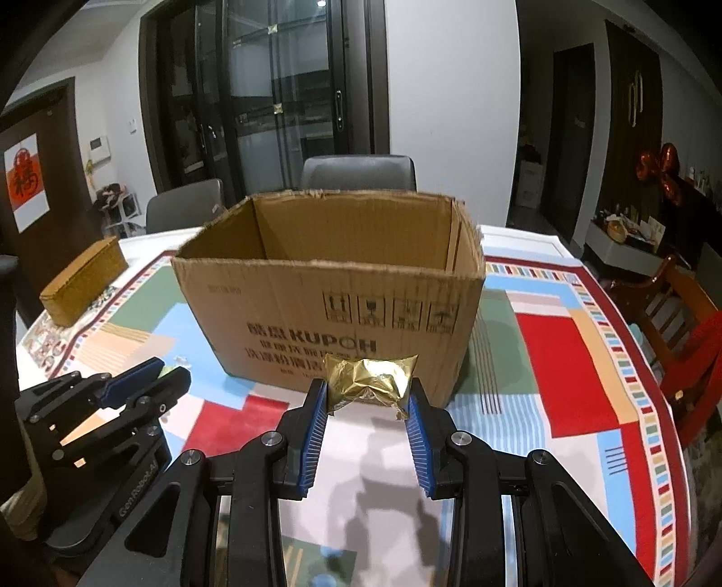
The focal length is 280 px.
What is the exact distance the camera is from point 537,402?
233 mm

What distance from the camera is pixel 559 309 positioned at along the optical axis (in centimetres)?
34.1

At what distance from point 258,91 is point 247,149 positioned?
0.357m

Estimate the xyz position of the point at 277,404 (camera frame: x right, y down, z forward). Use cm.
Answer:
(-8.4, 9.0, 25.0)

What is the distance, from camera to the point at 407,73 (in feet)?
2.825

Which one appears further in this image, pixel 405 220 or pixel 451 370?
pixel 405 220

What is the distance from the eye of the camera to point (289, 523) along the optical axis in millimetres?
164

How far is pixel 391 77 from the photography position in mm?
886

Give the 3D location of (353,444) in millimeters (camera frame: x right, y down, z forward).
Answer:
(-10, 114, 220)

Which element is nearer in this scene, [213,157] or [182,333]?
[182,333]

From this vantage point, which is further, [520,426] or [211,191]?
[211,191]

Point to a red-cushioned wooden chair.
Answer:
[691,334]

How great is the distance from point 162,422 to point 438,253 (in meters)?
0.355

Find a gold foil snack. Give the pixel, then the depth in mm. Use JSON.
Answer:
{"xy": [368, 380], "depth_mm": 110}

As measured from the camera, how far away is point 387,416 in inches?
9.43

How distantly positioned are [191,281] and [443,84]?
49.43 inches

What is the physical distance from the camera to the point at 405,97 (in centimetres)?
94.0

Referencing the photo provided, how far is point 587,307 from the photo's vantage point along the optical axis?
342 millimetres

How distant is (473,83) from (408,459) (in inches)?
52.59
